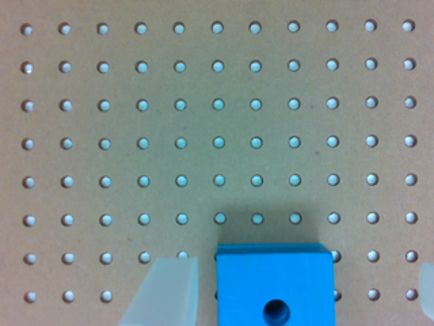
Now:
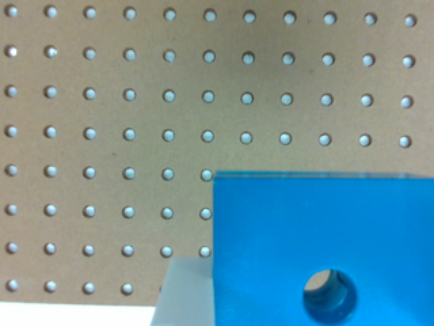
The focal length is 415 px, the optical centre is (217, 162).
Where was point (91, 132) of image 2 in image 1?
[107, 218]
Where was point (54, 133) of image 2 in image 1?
[72, 221]
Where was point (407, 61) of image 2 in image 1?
[409, 141]
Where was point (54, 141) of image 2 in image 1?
[72, 229]
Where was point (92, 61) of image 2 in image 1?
[108, 151]
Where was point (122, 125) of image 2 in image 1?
[137, 211]
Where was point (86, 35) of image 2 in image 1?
[100, 127]
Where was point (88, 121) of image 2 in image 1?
[104, 208]
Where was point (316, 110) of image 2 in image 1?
[324, 190]
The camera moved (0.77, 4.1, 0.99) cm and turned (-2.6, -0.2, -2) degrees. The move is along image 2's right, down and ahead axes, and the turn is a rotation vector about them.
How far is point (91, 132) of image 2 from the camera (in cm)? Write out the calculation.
In image 1: (107, 218)
Lens distortion: small
Corrected for the turn = (107, 218) rotated by (2.6, 0.2, 2) degrees = (108, 195)
Disparity in y = 195 - 132 = 63 px
Pixels from centre = 195 - 162 = 33 px
Depth = (focal length × move down - pixels from centre × move ahead) / disparity = (415 × 4.1 - 33 × 0.99) / 63 = (1701.5 - 32.67) / 63 = 1668.83 / 63 = 26.5 cm
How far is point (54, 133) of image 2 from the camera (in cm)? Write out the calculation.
In image 1: (72, 221)
Lens distortion: small
Corrected for the turn = (72, 221) rotated by (2.6, 0.2, 2) degrees = (73, 197)
Disparity in y = 197 - 133 = 64 px
Pixels from centre = 197 - 162 = 35 px
Depth = (focal length × move down - pixels from centre × move ahead) / disparity = (415 × 4.1 - 35 × 0.99) / 64 = (1701.5 - 34.65) / 64 = 1666.85 / 64 = 26.0 cm
